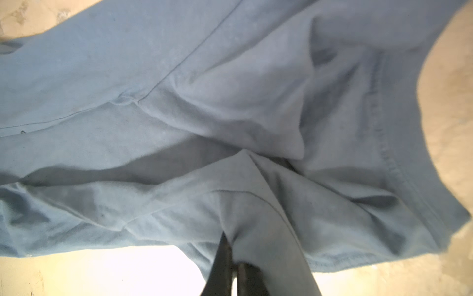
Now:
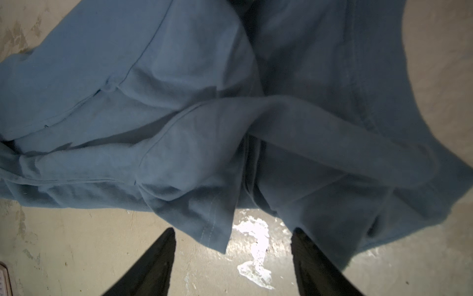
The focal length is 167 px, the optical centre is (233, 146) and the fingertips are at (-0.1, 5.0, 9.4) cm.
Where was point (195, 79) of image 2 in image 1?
[234, 112]
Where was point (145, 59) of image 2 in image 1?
[171, 78]
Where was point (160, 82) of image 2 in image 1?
[189, 104]
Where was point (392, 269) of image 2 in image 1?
[396, 288]
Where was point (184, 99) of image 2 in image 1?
[216, 127]
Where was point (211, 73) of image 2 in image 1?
[256, 109]
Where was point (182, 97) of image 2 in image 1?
[214, 125]
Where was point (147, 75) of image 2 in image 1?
[173, 95]
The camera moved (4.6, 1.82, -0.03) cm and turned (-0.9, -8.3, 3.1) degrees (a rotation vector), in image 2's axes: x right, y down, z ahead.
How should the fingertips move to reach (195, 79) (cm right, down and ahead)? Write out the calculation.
Same point in image 1: (234, 112)
Lens distortion: small
With the camera's turn undone = (234, 112) rotated by (0.9, 8.3, -3.1) degrees = (256, 108)
Disparity in x = 256 - 195 = 61 px
Pixels from centre = 256 - 233 = 23 px
Depth = (focal length × move right - pixels from centre × move ahead) / disparity = (167 × 4.6 - 23 × (-0.03)) / 61 = (768.2 - (-0.69)) / 61 = 768.89 / 61 = 12.6 cm
Right of the camera ≈ -2.9 cm
Down from the camera ≈ -4.7 cm
From the fingertips = (right, down, depth) - fingertips = (-2.9, -4.7, 12.6) - (-0.1, 5.0, 9.4) = (-2.8, -9.7, 3.2) cm
Is that point where the fingertips would close? no
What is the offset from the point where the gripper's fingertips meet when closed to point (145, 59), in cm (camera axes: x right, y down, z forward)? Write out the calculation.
Same point in image 1: (171, 78)
Lens distortion: small
With the camera's turn undone = (171, 78) rotated by (0.9, 8.3, -3.1) degrees = (194, 81)
Disparity in x = 194 - 145 = 49 px
Pixels from centre = 194 - 233 = -39 px
Depth = (focal length × move right - pixels from centre × move ahead) / disparity = (167 × 4.6 - (-39) × (-0.03)) / 49 = (768.2 - 1.17) / 49 = 767.03 / 49 = 15.7 cm
Right of the camera ≈ -8.4 cm
Down from the camera ≈ -7.7 cm
From the fingertips = (right, down, depth) - fingertips = (-8.4, -7.7, 15.7) - (-0.1, 5.0, 9.4) = (-8.3, -12.7, 6.3) cm
Is that point where the fingertips would close? no
